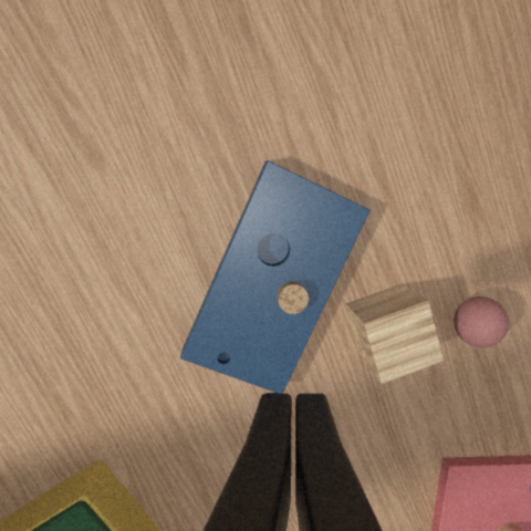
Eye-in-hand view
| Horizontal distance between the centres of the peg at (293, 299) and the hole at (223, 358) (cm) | 5.1 cm |
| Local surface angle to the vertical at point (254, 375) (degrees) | 90° |
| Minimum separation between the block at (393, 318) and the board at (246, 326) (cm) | 1.6 cm |
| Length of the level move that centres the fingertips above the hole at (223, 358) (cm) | 3.4 cm |
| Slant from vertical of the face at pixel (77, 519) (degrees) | 90° |
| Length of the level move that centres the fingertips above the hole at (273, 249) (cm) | 3.4 cm |
